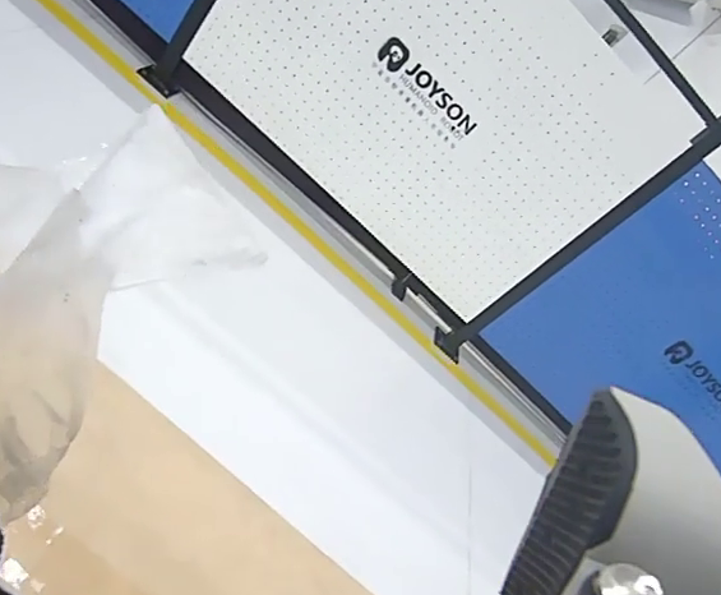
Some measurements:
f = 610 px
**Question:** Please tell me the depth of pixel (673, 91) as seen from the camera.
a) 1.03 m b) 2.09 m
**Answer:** b

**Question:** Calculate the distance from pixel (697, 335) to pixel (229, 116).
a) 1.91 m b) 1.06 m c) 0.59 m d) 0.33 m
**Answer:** a

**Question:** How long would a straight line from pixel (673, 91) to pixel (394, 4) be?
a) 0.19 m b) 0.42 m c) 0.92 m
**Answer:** c

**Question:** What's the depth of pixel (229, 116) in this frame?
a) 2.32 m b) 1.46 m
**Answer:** a

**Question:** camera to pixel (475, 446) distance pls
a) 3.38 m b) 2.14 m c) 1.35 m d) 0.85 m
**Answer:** b

